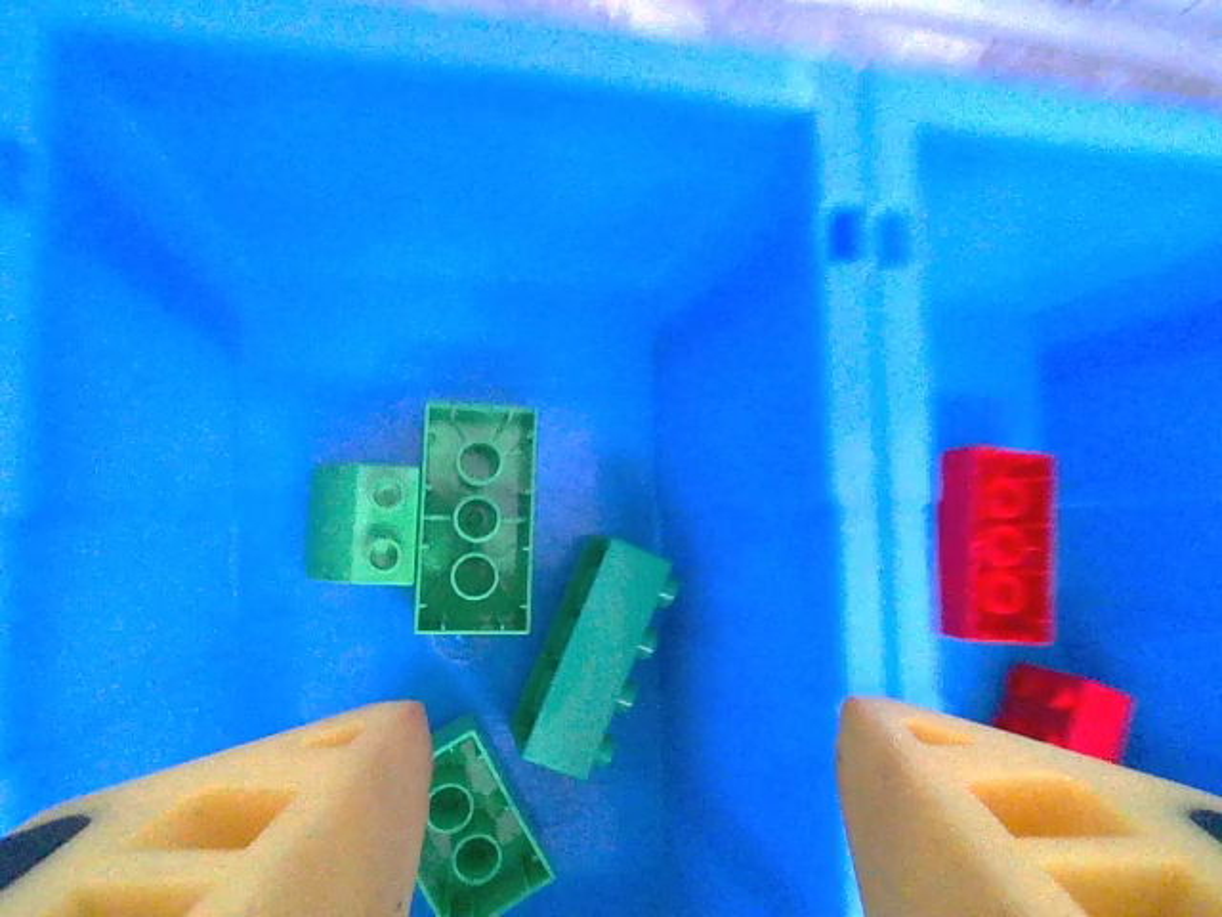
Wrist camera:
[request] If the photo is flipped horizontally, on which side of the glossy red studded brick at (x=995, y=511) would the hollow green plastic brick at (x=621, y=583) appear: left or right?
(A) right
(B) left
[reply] (A) right
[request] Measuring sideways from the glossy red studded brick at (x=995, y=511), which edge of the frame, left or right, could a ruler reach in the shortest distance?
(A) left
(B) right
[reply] (B) right
